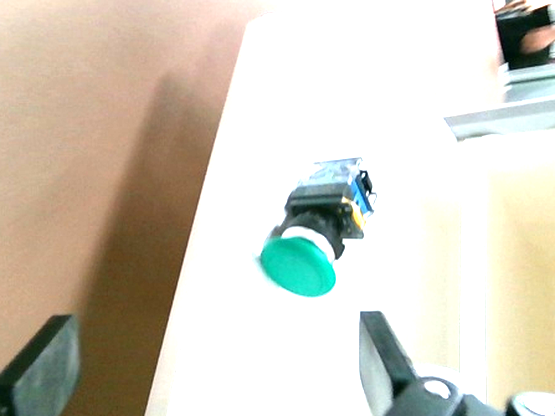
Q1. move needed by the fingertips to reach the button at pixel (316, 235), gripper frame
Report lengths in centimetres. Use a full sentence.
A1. Relative to the jaws and in their own frame, the button at pixel (316, 235) is 4.3 centimetres to the right, 0.9 centimetres up and 7.6 centimetres forward.

